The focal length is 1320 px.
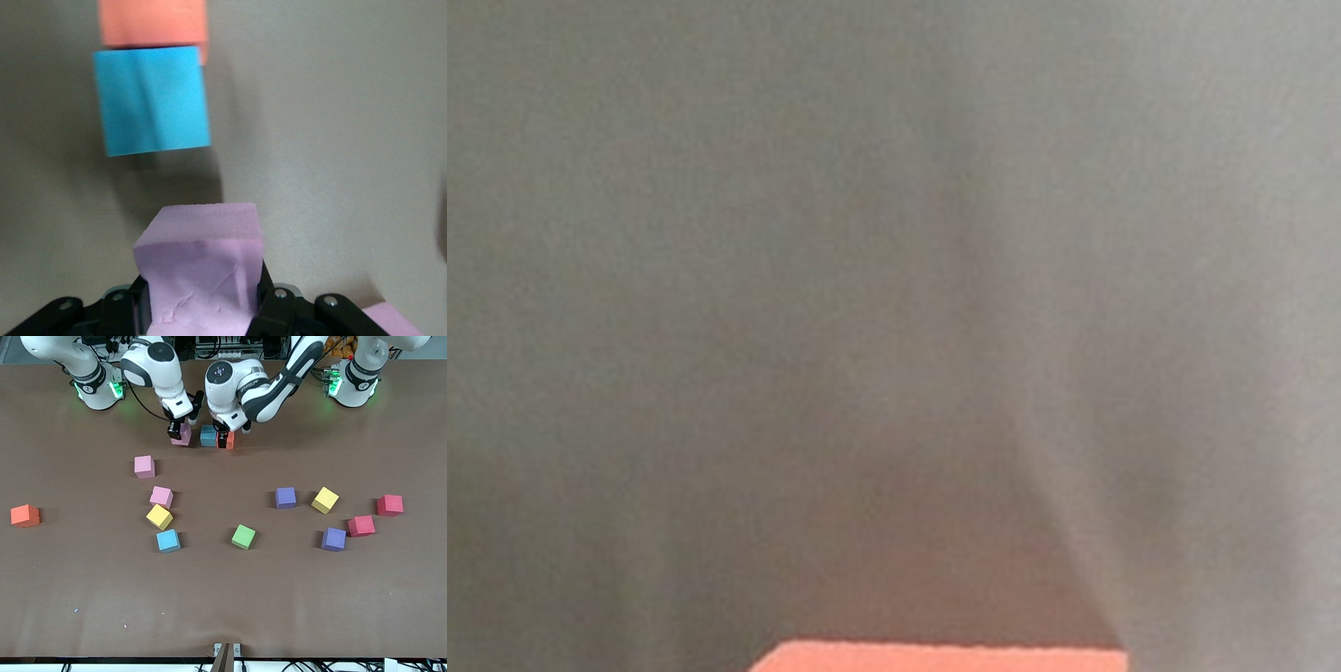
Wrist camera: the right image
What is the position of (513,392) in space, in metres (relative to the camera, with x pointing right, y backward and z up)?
(-0.065, -0.238, -0.010)

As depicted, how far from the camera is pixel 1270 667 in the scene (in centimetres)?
20.8

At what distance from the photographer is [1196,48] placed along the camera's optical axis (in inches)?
8.40

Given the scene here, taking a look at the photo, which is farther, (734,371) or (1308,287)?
(734,371)

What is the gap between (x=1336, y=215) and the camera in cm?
20.8

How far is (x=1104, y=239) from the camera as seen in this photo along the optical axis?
0.708 ft

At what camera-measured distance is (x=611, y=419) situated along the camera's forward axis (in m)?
0.234

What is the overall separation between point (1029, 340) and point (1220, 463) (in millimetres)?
37

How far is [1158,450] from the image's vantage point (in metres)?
0.213

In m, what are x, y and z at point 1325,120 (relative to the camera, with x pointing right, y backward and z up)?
(0.068, -0.209, 0.034)

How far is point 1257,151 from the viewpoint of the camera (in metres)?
0.211

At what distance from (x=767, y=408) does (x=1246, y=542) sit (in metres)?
0.083

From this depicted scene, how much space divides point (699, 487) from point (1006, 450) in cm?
5.3

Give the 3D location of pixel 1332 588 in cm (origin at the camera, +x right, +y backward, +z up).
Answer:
(7.2, -20.6, -4.1)

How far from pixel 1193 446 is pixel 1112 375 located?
0.018 m

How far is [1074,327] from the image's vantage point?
217 millimetres

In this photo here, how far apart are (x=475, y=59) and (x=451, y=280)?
0.037 meters

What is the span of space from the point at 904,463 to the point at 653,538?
4.6cm

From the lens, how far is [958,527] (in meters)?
0.220

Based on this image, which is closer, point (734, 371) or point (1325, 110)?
point (1325, 110)

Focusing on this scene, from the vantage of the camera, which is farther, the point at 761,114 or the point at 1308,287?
the point at 761,114
